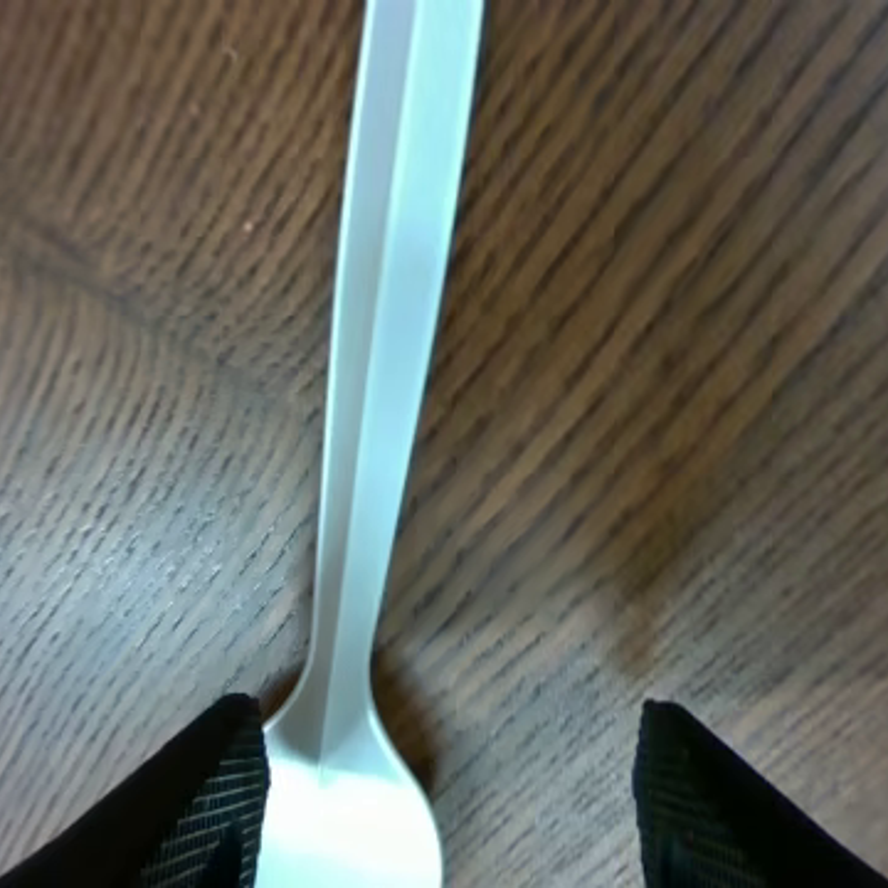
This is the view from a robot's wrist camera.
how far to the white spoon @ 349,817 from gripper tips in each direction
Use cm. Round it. left by 1 centimetre / down by 3 centimetres / forward by 1 centimetre
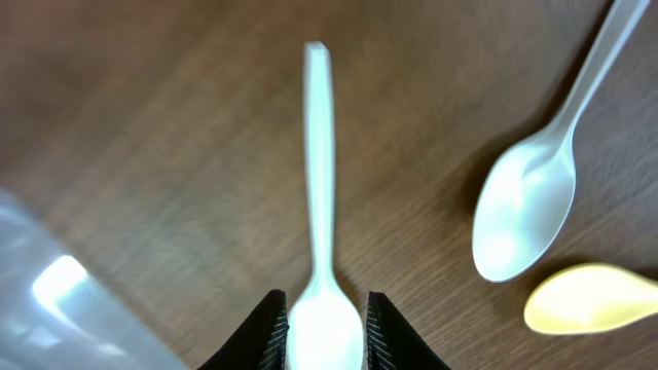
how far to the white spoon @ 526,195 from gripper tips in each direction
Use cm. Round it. right by 9 centimetres / up by 1 centimetre / forward by 6 centimetres
